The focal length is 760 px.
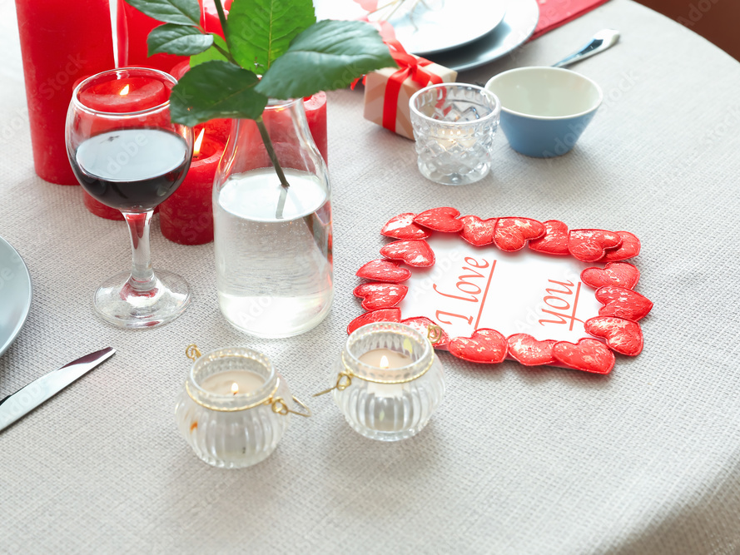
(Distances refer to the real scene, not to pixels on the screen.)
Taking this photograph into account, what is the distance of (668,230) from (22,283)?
676 mm

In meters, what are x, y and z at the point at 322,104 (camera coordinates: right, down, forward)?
(-0.05, -0.19, 0.84)

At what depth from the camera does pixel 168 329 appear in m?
0.71

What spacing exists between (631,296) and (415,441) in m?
0.28

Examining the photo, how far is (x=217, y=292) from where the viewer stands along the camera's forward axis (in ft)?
2.43

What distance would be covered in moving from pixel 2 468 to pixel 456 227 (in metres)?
0.50

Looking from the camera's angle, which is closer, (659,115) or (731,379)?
(731,379)

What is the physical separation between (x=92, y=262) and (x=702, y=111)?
82cm

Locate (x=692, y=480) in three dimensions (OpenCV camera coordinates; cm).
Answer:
(24, 15, 58)

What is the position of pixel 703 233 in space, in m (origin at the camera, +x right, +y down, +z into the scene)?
(0.37, -0.05, 0.84)

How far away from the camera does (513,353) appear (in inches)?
26.7

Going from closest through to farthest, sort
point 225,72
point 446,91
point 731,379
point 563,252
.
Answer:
1. point 225,72
2. point 731,379
3. point 563,252
4. point 446,91

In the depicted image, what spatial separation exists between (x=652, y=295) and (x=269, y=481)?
422 millimetres

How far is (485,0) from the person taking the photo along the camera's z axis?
117cm

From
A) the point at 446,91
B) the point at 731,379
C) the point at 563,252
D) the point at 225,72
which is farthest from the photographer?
the point at 446,91

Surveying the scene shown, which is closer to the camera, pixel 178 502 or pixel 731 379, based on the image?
pixel 178 502

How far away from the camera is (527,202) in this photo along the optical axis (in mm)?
891

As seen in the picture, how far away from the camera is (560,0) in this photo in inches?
49.5

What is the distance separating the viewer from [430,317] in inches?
28.5

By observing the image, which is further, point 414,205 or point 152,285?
point 414,205

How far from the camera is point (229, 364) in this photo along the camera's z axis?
58 cm

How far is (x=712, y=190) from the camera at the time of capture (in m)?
0.91

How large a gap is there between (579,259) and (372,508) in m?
0.37
